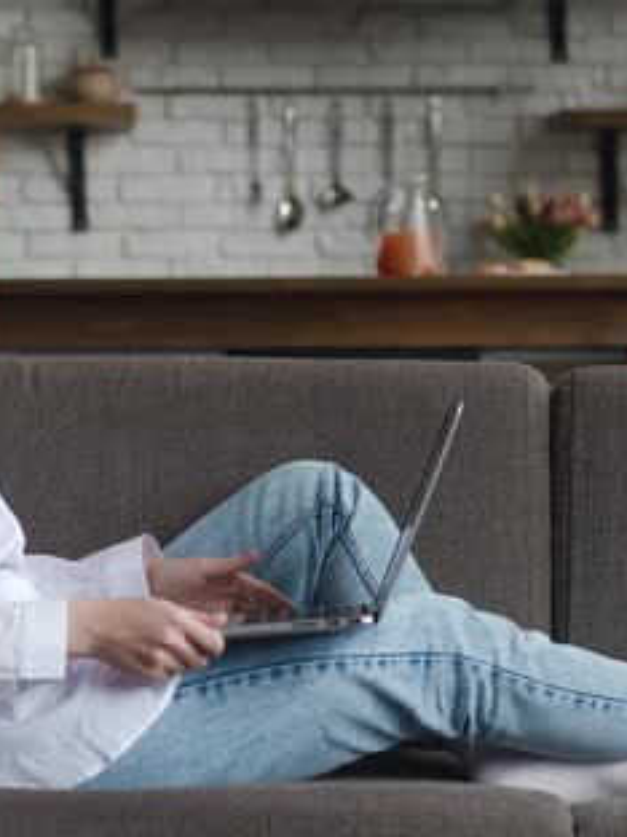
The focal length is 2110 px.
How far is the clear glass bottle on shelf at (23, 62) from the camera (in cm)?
535.9
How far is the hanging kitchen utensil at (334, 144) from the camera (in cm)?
551.6
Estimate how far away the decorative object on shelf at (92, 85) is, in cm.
537.9
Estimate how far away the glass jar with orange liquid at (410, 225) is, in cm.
523.4
